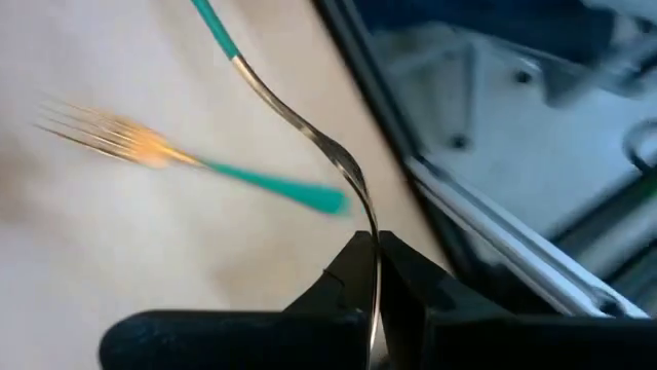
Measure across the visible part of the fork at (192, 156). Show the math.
Real span ≈ 18.2 cm
Edges: (40, 115), (347, 199)
Apparent span = √((347 - 40)² + (199 - 115)²) = 318 px
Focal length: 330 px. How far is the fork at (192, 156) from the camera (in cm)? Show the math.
Distance = focal length · real span / apparent span = 330 · 18.2 / 318 = 18.9 cm
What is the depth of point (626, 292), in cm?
24.7
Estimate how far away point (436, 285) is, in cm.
6.6
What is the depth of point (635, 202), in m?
0.268
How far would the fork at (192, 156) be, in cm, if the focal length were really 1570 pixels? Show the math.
Distance = focal length · real span / apparent span = 1570 · 18.2 / 318 = 89.9 cm
